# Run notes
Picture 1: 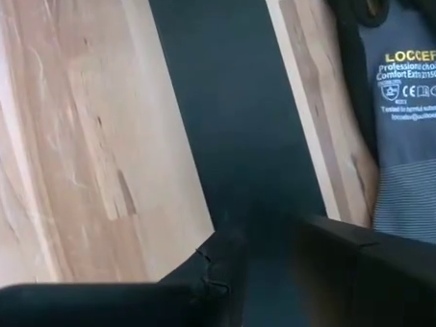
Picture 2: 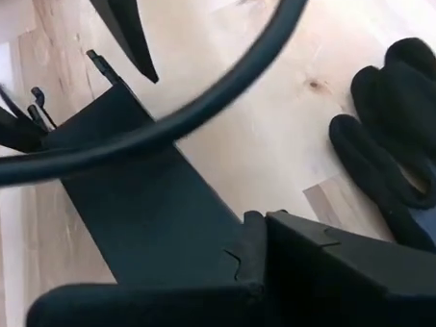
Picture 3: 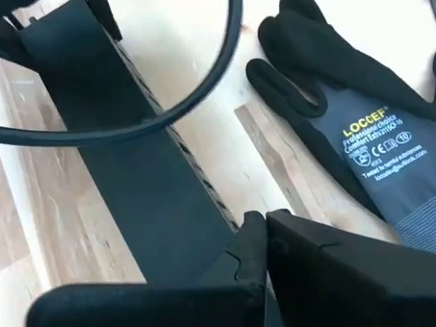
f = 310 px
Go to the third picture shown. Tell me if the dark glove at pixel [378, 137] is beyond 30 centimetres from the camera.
Nope.
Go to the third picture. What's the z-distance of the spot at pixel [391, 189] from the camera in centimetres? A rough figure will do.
18 centimetres.
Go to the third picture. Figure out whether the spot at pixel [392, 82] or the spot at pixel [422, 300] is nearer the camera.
The spot at pixel [422, 300].
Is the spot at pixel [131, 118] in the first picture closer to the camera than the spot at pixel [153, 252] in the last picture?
Nope.
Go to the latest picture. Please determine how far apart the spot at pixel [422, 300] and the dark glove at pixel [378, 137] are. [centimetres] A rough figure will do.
18 centimetres.
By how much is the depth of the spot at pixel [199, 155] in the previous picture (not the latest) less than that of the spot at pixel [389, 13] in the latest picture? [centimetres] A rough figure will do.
3 centimetres.
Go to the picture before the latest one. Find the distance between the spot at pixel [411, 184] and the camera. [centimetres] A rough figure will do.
14 centimetres.
